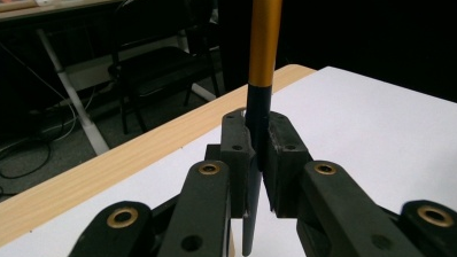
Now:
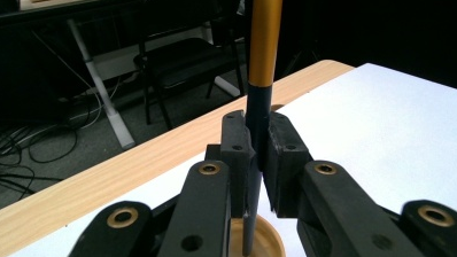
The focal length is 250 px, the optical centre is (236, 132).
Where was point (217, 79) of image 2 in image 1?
[194, 86]
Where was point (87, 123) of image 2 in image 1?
[61, 135]
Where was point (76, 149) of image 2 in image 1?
[49, 163]
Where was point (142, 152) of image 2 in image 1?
[113, 156]
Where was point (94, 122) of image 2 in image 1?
[69, 133]
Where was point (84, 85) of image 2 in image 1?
[57, 96]
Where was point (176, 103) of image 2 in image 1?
[154, 112]
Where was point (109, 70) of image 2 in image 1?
[83, 80]
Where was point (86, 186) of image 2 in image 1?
[54, 193]
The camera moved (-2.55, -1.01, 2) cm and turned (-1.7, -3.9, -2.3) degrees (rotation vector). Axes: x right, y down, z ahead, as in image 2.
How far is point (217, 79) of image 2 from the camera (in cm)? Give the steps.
In image 1: (194, 86)
Lens distortion: small
Corrected for the turn = (194, 86) rotated by (1.7, 3.9, 2.3) degrees = (213, 77)
Parallax in x = 213 - 217 = -4 px, too small to triangulate
Depth by eye: about 176.2 cm
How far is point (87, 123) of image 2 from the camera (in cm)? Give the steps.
In image 1: (61, 135)
Lens distortion: small
Corrected for the turn = (61, 135) rotated by (1.7, 3.9, 2.3) degrees = (85, 121)
Parallax in x = 85 - 87 = -2 px, too small to triangulate
Depth by eye: about 154.0 cm
